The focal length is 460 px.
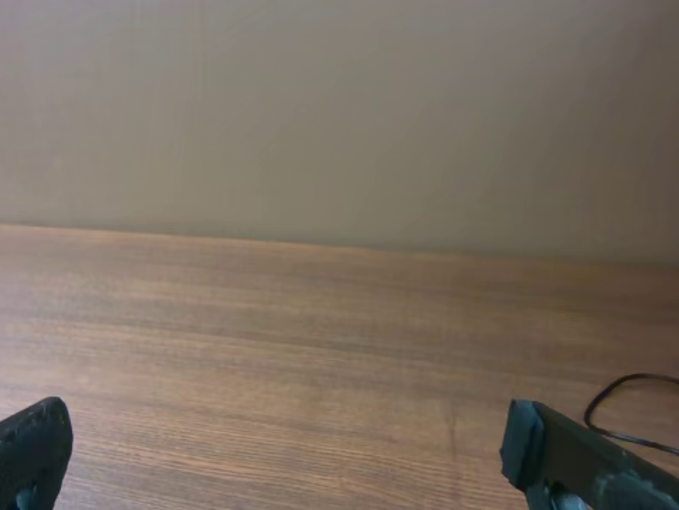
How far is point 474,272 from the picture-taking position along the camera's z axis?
58.1 cm

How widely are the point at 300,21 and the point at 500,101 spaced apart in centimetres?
25.4

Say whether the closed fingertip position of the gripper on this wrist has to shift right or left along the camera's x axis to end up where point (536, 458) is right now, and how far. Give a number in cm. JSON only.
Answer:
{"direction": "right", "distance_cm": 4.7}

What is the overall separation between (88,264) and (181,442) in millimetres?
338

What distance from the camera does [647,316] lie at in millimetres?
507

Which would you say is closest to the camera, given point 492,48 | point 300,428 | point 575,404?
point 300,428

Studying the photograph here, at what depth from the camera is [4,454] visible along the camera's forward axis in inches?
2.68

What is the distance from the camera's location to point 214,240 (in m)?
0.638

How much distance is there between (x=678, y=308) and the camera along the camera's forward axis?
1.726ft

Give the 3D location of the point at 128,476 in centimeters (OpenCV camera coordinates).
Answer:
(-13.9, 14.6, 28.9)

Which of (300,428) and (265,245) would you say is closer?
(300,428)

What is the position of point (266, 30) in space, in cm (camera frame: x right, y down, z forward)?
(-8.8, -26.9, 54.1)

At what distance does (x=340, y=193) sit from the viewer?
62.4 centimetres

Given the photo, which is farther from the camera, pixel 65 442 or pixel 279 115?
pixel 279 115

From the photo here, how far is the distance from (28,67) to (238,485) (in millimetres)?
604

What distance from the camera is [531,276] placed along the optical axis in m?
0.580

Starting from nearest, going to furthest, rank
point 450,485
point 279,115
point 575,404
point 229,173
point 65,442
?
point 65,442 < point 450,485 < point 575,404 < point 279,115 < point 229,173

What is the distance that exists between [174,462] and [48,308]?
0.877 ft

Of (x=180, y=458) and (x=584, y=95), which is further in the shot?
(x=584, y=95)

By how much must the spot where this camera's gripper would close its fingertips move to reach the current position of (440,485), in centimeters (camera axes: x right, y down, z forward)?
(7.4, 11.4, 20.9)

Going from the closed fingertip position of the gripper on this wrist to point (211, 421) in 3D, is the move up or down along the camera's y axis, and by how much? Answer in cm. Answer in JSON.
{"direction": "down", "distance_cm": 9.0}

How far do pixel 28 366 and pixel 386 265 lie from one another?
1.323ft

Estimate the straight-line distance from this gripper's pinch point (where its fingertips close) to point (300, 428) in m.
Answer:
0.261

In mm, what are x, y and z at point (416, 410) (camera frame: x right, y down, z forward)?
(59, 120, 362)

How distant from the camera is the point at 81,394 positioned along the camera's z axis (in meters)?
0.353

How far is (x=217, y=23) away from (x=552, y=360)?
515 mm

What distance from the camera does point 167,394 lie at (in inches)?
14.16
